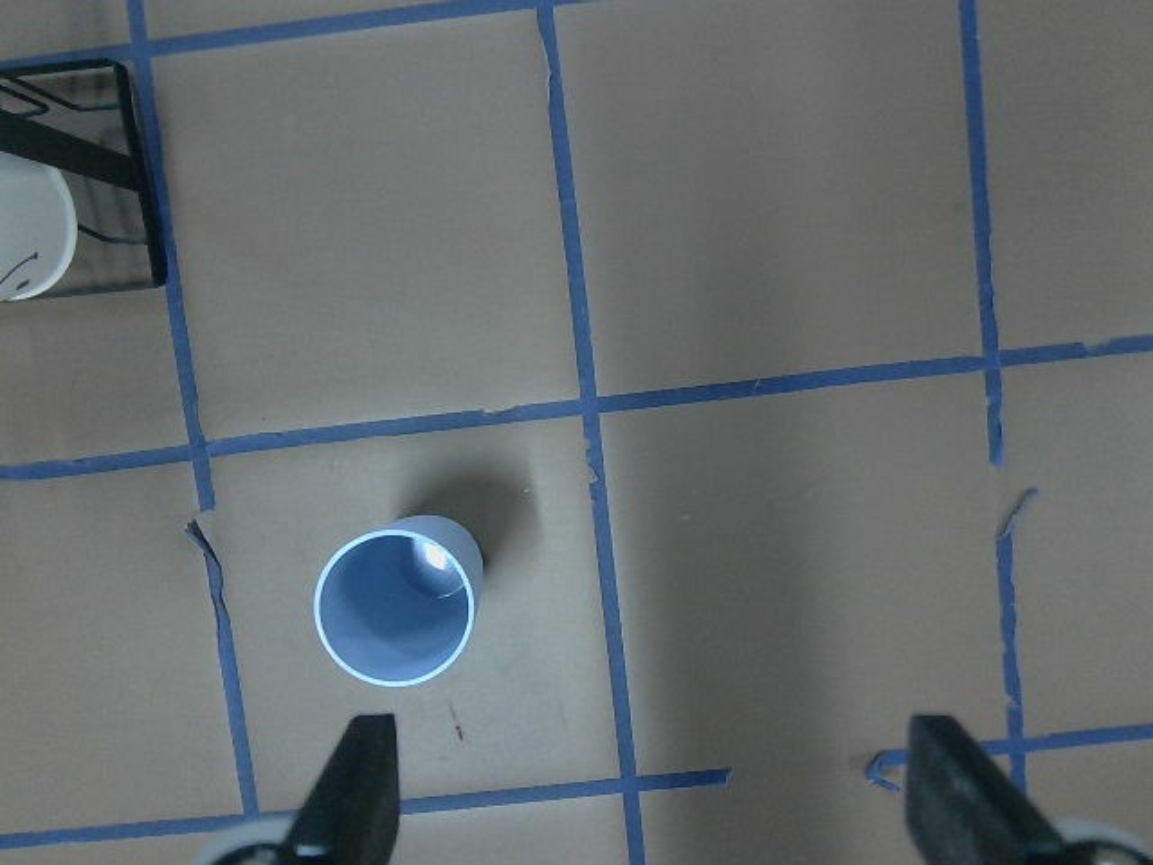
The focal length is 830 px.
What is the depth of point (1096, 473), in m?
0.502
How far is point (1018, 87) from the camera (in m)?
0.484
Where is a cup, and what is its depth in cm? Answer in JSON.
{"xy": [399, 590], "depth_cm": 50.3}
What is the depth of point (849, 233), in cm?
49.3
